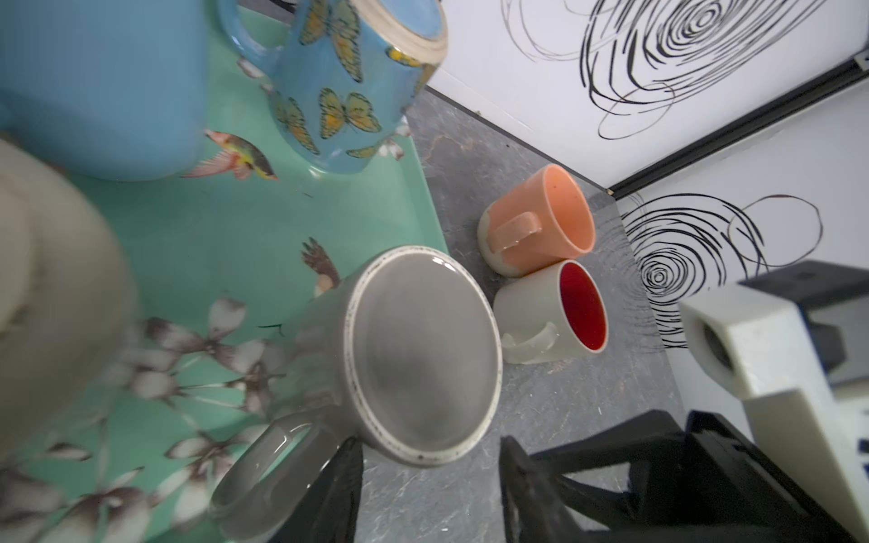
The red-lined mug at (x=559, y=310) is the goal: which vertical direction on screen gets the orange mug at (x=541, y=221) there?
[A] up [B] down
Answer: [B]
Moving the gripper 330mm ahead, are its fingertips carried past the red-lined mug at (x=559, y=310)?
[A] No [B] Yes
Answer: [B]
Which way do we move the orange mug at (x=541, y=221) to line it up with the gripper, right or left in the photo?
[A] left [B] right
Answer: [A]
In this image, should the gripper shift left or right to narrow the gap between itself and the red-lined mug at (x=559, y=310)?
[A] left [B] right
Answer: [B]
